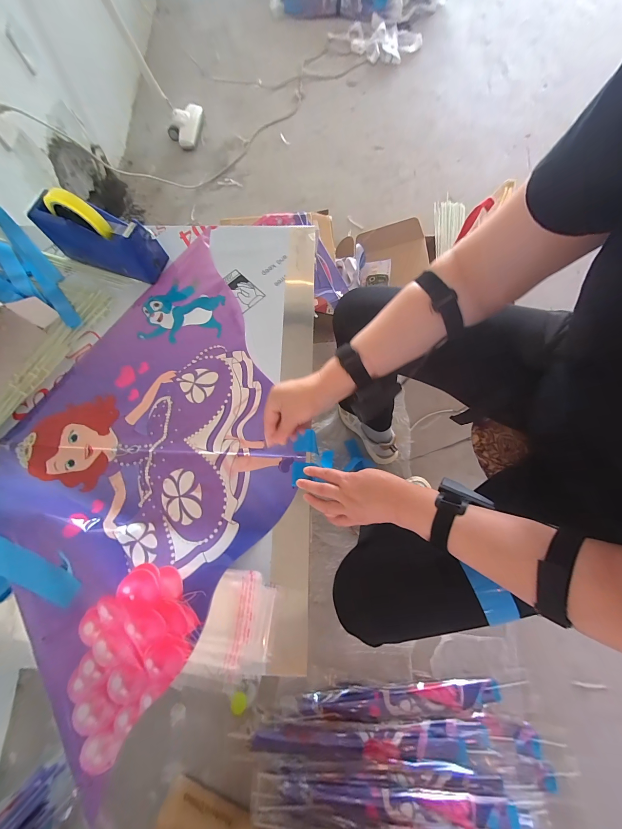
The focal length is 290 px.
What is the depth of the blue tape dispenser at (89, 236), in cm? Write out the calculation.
Endpoints: (30, 208), (165, 266)
True span: about 27.1 cm
Span in pixels = sqrt((165 - 30)^2 + (266 - 208)^2) = 147 px
Distance from the camera = focal length * true span / span in pixels = 290 * 27.1 / 147 = 53.5 cm
